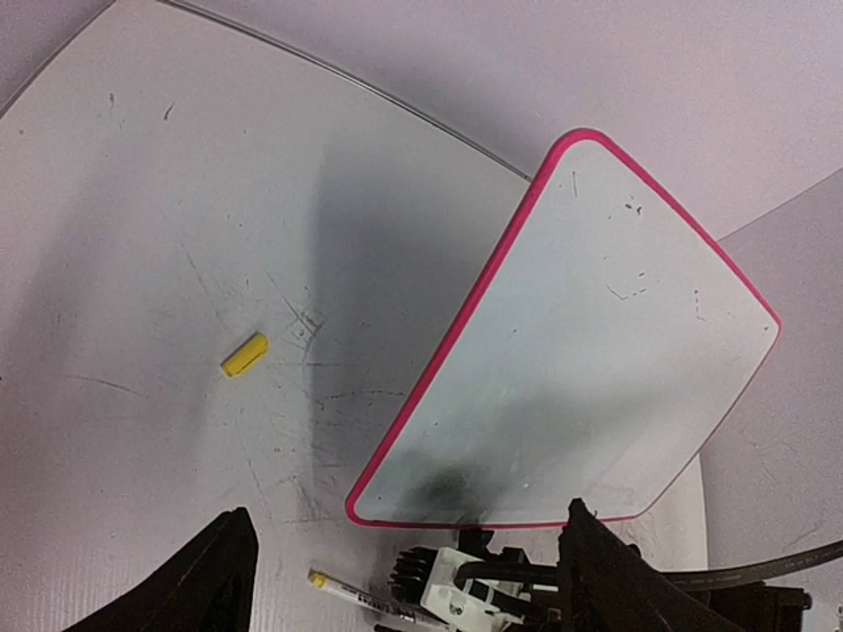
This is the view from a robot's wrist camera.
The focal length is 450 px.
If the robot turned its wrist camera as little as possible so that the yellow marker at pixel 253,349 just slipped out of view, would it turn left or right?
Right
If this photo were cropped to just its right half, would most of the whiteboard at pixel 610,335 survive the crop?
Yes
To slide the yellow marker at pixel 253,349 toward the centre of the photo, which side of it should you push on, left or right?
Left
